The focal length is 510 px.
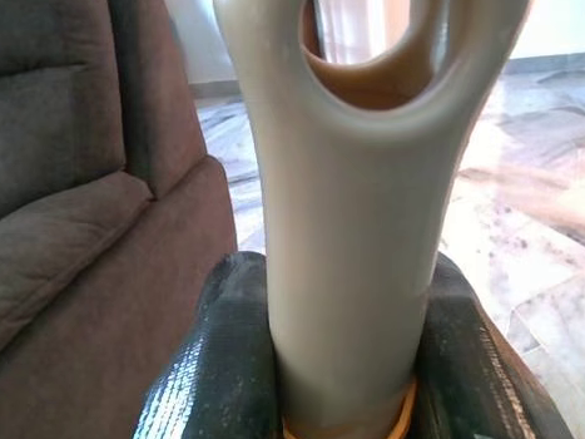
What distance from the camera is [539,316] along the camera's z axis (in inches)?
45.55

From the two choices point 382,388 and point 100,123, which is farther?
point 100,123

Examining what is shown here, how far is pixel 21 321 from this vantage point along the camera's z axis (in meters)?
0.653

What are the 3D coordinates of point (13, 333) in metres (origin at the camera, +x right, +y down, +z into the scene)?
(-0.355, 0.144, 0.639)

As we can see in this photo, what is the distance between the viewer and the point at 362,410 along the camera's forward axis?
6.5 centimetres

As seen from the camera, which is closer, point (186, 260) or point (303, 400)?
point (303, 400)

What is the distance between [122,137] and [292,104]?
0.872 meters

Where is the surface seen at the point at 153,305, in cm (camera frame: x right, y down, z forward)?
(-24.1, 14.9, 87.7)

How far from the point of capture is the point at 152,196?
2.980 ft

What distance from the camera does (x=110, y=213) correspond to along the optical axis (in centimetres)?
81.7

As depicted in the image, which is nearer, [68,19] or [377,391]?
[377,391]

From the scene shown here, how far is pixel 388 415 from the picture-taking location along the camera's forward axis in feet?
0.220

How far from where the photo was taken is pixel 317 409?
0.065 m

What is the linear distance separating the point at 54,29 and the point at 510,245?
1195 mm

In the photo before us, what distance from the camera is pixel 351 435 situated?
0.220ft

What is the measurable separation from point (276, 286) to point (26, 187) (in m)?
0.885

